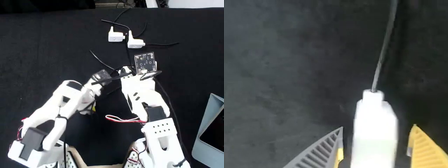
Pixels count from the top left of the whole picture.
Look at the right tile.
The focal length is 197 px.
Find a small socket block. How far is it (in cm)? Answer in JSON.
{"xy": [373, 149], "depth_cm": 11.3}
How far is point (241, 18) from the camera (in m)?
0.13
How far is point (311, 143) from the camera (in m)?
0.15
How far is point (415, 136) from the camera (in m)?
0.12
